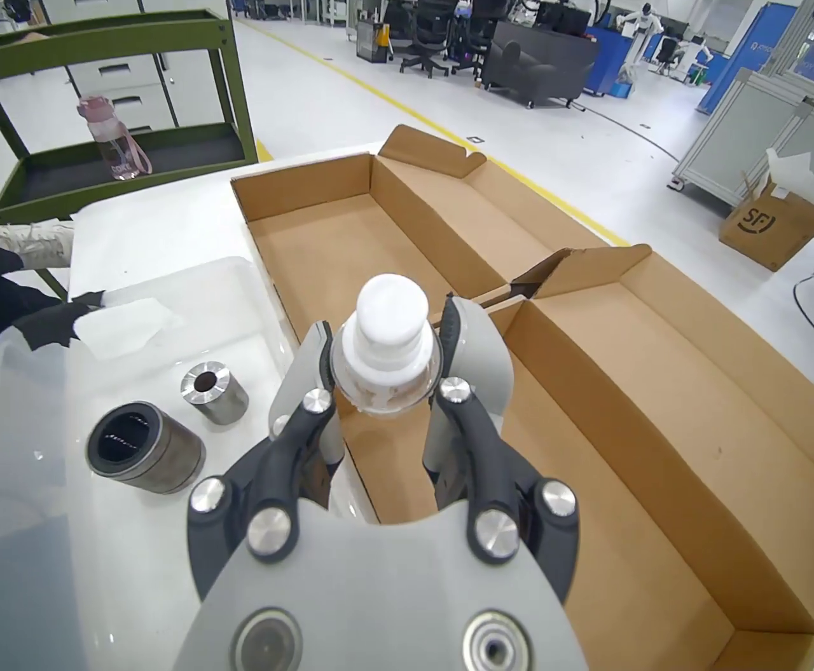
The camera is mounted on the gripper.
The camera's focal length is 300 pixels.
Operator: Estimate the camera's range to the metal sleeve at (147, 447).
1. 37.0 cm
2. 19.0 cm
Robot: 2
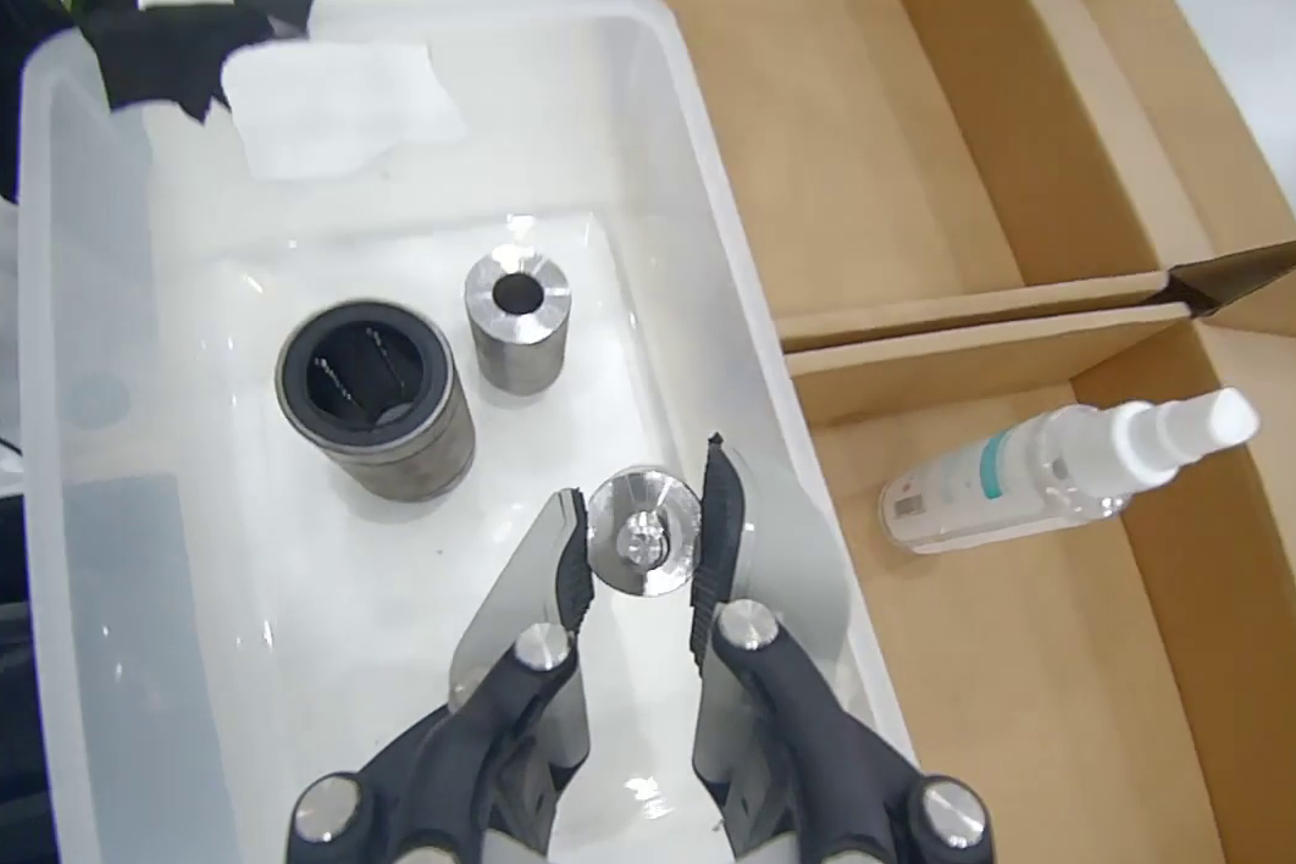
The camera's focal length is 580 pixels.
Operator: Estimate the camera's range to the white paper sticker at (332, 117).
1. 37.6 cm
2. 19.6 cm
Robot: 2
